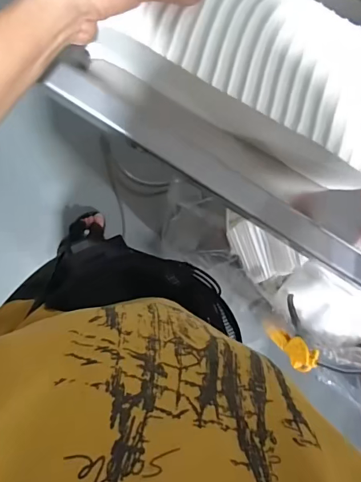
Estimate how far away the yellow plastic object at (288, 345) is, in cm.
76.4
